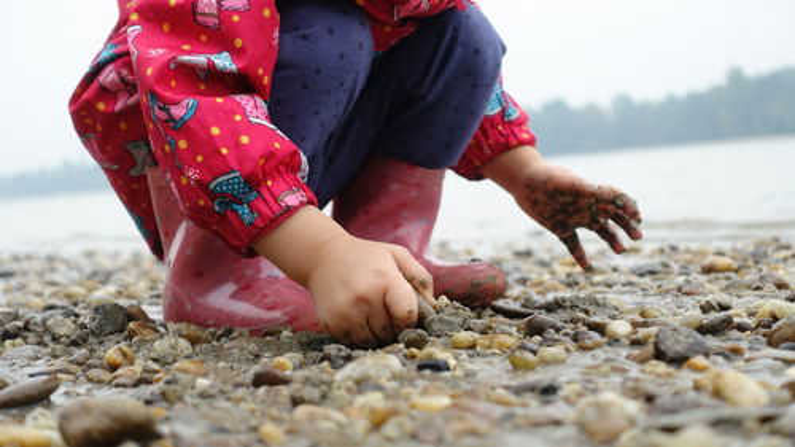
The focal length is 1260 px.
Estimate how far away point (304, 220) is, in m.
0.966
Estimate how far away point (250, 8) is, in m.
1.040
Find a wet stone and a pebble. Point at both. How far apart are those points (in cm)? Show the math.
Wet stone: at (679, 344), depth ≈ 86.9 cm
Pebble: at (371, 369), depth ≈ 86.1 cm
Difference across the image ≈ 21.2 cm
Depth difference = 86.9 - 86.1 = 0.8 cm
Distance = √(difference across the image² + depth difference²) = √(21.2² + 0.8²) = 21.2 cm
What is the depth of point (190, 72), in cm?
100.4
